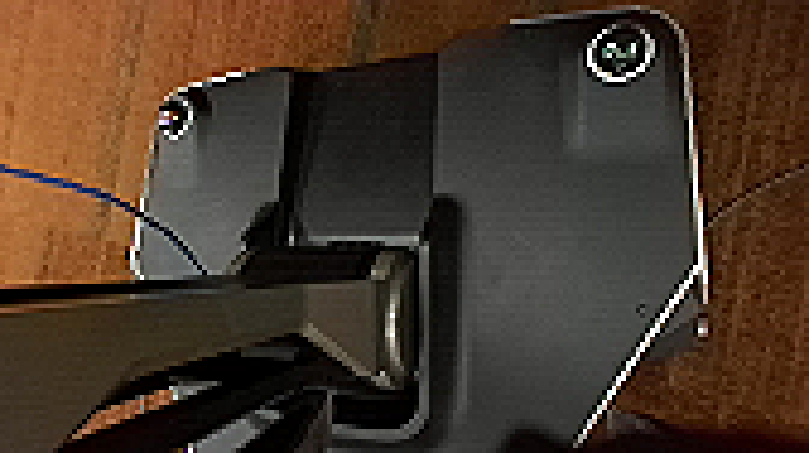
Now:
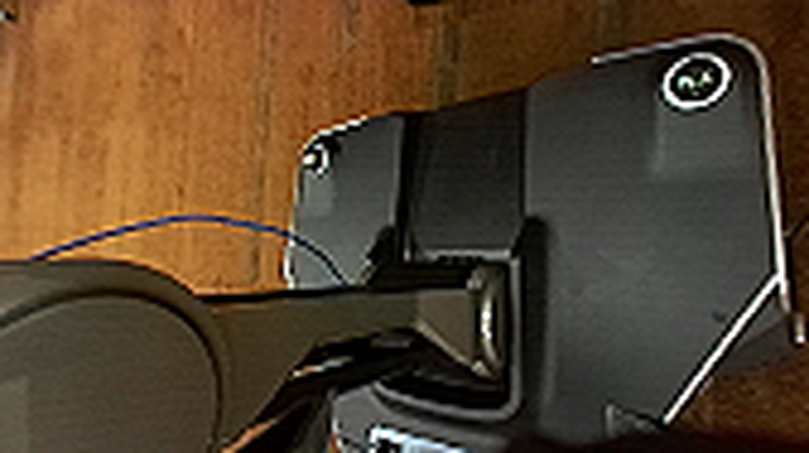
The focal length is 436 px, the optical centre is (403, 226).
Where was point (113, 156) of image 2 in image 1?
out of view
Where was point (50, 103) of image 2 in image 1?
out of view
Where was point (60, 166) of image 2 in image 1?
out of view
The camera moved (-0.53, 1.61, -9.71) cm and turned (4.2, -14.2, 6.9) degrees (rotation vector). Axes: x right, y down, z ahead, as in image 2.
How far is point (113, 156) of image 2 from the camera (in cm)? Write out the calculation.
In image 1: out of view, so can't triangulate
Depth by eye ≈ 187.2 cm
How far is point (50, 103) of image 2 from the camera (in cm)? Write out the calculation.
In image 1: out of view, so can't triangulate
Depth by eye ≈ 234.8 cm
